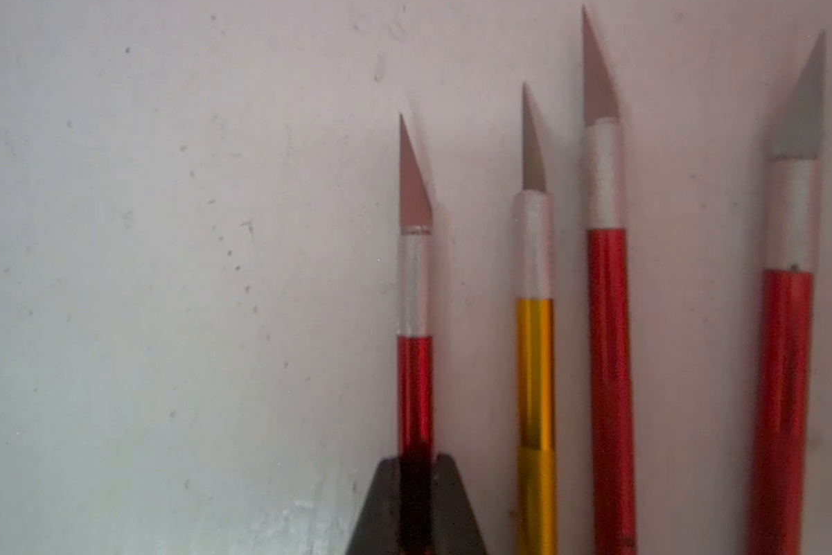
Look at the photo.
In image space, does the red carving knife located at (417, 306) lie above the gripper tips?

yes

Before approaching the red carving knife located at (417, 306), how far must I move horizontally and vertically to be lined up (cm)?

left by 0.2cm and up by 2.6cm

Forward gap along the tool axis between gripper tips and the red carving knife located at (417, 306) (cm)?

around 2.0cm

